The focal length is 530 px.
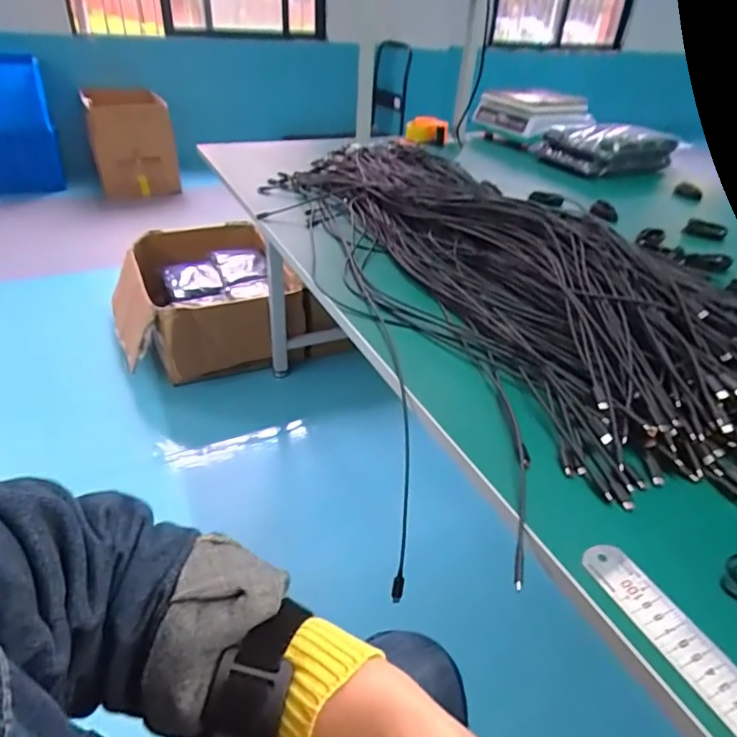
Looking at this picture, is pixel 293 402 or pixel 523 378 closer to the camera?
pixel 523 378

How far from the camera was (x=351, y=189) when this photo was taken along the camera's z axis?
1077 millimetres

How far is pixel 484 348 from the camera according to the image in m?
0.644

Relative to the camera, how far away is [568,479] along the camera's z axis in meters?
0.473

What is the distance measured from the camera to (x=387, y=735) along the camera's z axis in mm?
225

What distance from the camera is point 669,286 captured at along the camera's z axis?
61.4 centimetres

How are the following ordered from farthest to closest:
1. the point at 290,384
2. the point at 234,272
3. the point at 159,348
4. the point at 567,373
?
the point at 234,272 → the point at 290,384 → the point at 159,348 → the point at 567,373

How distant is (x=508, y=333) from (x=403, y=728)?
1.676 ft

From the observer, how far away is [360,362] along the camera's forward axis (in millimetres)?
2010

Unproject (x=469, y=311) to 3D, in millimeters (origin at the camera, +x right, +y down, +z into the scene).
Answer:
(138, -78, 719)

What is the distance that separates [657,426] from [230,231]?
2.351 meters

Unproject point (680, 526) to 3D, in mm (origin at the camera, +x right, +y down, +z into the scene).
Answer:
(258, 130, 434)

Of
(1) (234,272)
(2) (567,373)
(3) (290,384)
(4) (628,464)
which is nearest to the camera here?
(4) (628,464)

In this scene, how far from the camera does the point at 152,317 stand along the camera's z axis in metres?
1.753

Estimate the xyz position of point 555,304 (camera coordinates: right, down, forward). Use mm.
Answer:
(256, -88, 720)

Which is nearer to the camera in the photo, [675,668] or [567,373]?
[675,668]

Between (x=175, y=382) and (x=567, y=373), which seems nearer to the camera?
(x=567, y=373)

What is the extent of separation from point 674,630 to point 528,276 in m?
0.528

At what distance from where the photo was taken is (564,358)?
2.007 feet

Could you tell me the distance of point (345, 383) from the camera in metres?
2.024

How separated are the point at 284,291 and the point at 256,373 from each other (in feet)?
1.148

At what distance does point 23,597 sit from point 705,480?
51.7 centimetres

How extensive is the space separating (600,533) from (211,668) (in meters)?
0.316
